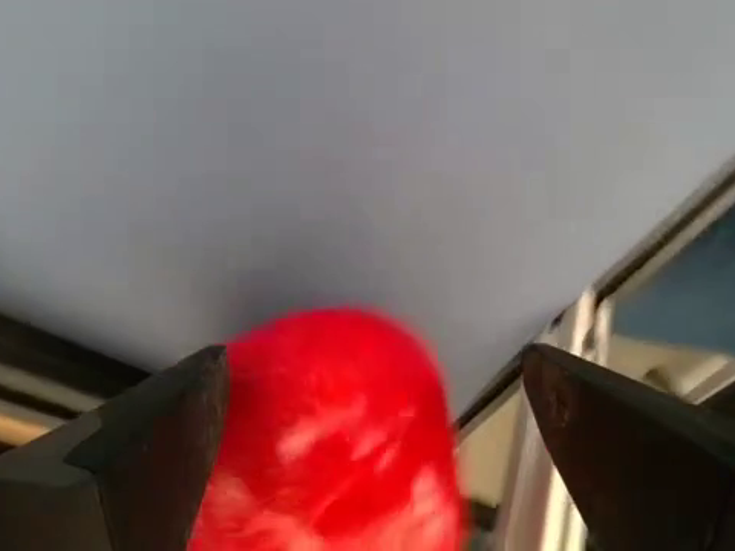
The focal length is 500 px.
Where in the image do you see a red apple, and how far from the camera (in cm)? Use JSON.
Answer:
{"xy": [333, 429], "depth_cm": 12.3}

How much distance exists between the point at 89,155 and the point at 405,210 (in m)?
0.09

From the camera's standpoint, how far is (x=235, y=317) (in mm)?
163

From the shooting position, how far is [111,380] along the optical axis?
16.1 cm

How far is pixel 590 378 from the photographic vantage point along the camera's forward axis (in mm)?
86

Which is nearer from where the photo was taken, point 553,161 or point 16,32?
point 16,32

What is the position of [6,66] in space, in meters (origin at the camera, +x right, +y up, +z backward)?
(-0.085, 0.049, -0.109)

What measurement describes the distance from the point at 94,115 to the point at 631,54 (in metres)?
0.14

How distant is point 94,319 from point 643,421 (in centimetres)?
14.9

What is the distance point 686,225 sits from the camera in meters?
0.18

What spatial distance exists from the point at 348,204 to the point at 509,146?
0.05 metres

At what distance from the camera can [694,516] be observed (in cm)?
6.5

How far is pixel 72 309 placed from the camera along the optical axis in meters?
0.15

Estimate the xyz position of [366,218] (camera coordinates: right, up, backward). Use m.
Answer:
(-0.001, 0.018, -0.153)

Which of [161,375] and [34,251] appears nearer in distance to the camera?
[161,375]

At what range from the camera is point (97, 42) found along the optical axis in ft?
0.36

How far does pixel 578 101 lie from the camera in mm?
148
